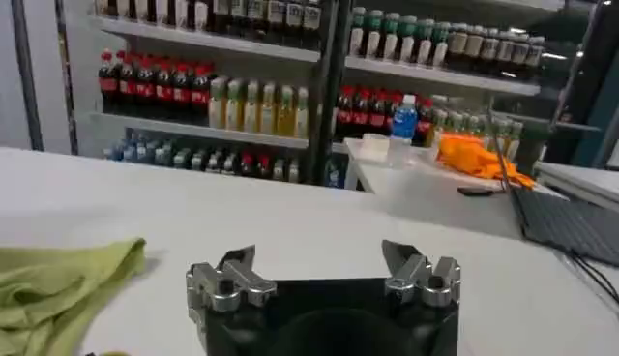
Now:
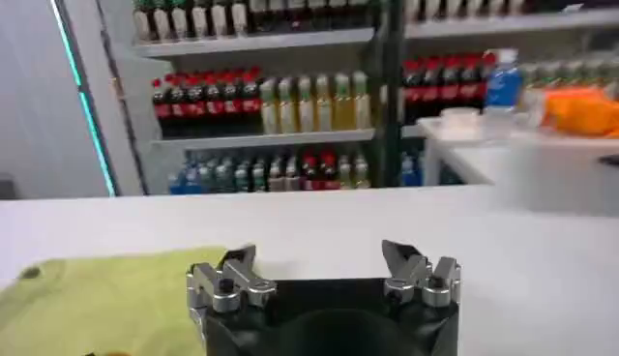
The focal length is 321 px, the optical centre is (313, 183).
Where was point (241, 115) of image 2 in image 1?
[188, 105]
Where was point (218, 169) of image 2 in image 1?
[157, 152]
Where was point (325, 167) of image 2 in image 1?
[260, 167]
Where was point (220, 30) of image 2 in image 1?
[180, 22]
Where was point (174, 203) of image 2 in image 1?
[105, 167]
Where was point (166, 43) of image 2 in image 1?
[124, 21]
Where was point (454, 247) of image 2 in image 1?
[322, 228]
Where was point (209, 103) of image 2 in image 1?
[158, 87]
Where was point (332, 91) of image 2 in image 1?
[276, 99]
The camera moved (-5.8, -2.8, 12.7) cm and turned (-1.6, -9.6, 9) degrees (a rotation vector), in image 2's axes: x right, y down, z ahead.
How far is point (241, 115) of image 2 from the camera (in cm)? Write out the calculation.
Same point in image 1: (188, 105)
Lens distortion: small
With the camera's turn undone = (188, 105) rotated by (1.6, 9.6, -9) degrees = (235, 115)
Shift in x = 235 - 241 = -6 px, too small to triangulate
Depth ≈ 127.2 cm
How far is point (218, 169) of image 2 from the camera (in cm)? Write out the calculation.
Same point in image 1: (157, 152)
Lens distortion: small
With the camera's turn undone = (157, 152) rotated by (1.6, 9.6, -9) degrees = (215, 164)
Shift in y = 164 - 169 = -5 px, too small to triangulate
Depth ≈ 134.0 cm
